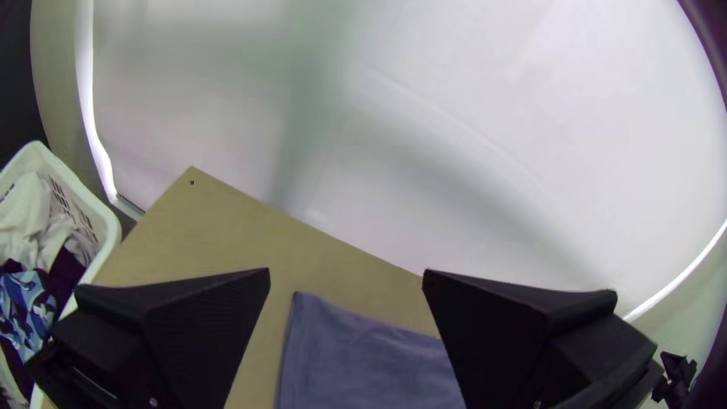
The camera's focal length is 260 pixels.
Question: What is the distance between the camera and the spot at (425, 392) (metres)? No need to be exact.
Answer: About 0.26 metres.

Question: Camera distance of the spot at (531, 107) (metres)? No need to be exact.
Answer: About 0.24 metres.

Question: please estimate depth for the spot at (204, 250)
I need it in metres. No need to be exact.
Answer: About 0.28 metres.

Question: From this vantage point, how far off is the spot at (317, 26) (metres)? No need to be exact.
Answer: About 0.24 metres.

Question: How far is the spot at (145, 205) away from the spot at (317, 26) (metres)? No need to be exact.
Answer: About 0.61 metres.

